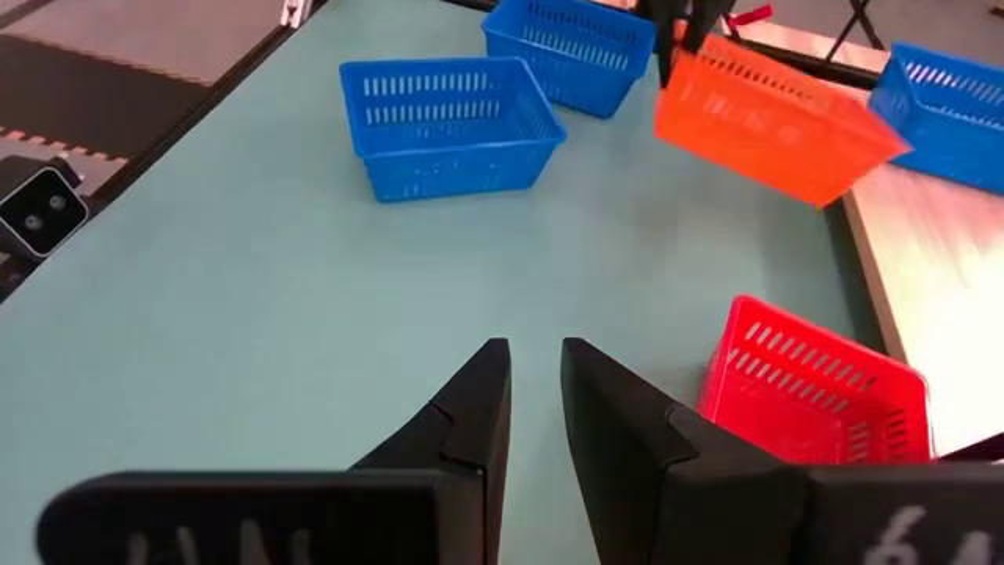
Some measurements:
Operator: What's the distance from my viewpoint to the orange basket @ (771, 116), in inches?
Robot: 12.3 in
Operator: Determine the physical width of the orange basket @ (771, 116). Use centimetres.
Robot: 7.6 cm
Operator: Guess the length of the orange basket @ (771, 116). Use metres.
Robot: 0.137 m
